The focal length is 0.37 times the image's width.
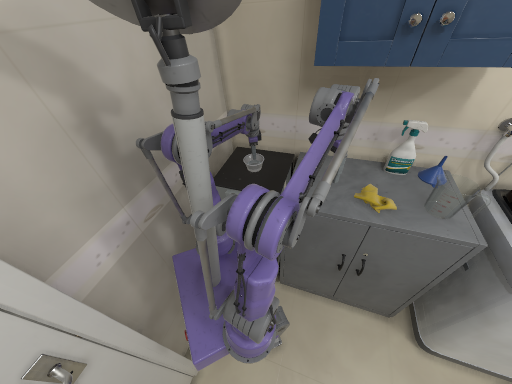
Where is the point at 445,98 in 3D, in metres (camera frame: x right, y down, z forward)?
(0.783, -0.387, 0.842)

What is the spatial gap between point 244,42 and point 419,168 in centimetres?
107.0

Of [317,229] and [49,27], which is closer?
[49,27]

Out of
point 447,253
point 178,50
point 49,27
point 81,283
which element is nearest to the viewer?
point 178,50

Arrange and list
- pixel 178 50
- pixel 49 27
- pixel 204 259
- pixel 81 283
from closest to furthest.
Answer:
1. pixel 178 50
2. pixel 204 259
3. pixel 49 27
4. pixel 81 283

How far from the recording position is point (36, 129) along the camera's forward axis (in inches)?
17.29

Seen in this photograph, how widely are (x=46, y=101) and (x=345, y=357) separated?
1735mm

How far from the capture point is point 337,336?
1299mm

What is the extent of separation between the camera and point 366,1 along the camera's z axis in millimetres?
589

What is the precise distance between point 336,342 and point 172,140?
1.504 m

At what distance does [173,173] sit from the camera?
0.875 metres

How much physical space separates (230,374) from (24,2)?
1676 millimetres

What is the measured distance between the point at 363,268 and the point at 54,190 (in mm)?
1192

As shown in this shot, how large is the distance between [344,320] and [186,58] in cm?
164.8

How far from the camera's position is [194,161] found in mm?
373

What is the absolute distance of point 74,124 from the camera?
503 mm

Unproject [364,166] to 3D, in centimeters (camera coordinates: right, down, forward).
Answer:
(58.2, -13.7, 109.4)

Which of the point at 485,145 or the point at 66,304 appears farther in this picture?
the point at 485,145

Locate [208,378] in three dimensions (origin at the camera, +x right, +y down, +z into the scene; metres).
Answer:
(-0.278, 1.093, 1.194)

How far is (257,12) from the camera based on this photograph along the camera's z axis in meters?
0.856

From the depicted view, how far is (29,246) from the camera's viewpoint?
1.522ft

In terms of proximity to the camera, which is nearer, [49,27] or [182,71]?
[182,71]

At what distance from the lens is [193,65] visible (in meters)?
0.285
